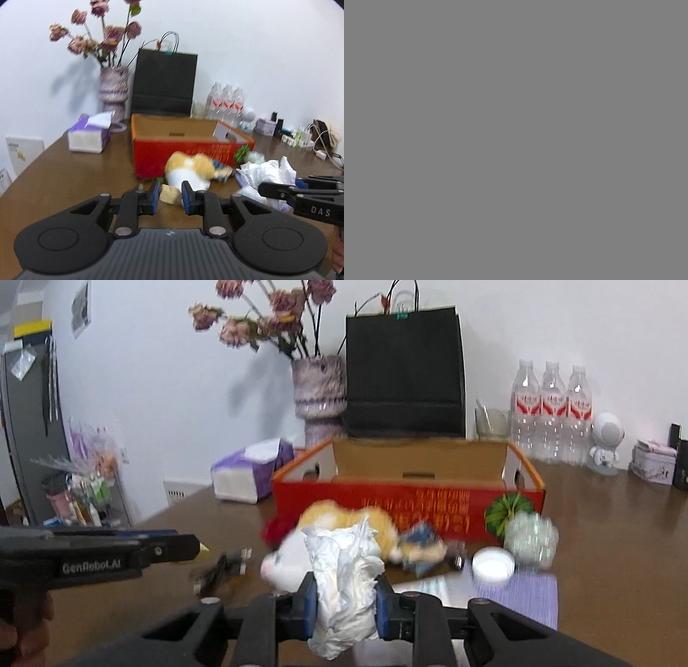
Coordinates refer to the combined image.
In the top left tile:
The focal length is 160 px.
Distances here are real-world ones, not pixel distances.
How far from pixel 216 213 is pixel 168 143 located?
0.273 meters

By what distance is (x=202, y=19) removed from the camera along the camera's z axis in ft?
1.986

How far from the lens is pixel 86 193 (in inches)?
10.17

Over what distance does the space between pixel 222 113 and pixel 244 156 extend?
40.1cm

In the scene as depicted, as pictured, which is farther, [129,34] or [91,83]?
[91,83]

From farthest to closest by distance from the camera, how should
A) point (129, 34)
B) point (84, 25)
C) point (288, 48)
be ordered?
point (288, 48) > point (84, 25) > point (129, 34)

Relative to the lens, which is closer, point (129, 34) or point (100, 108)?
point (129, 34)

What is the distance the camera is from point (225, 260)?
4.2 centimetres

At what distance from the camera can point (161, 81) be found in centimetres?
62.3

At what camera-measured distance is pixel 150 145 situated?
337 millimetres

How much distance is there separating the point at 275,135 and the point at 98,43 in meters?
1.013

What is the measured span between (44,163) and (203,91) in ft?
2.396

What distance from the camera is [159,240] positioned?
5.5cm

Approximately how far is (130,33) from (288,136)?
3.262 feet

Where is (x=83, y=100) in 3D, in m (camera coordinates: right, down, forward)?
(-0.443, -0.226, 0.706)

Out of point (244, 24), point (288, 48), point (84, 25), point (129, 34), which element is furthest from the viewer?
point (288, 48)

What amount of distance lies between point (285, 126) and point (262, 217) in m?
1.129

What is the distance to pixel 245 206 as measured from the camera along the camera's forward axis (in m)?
0.086

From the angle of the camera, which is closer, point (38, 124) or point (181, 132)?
point (181, 132)

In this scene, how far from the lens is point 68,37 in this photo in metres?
0.561

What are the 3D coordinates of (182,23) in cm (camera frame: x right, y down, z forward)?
(5.4, -57.9, 61.0)

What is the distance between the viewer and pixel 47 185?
0.803 feet

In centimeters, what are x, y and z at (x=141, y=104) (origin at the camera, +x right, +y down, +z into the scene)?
(-12.1, -16.9, 64.4)
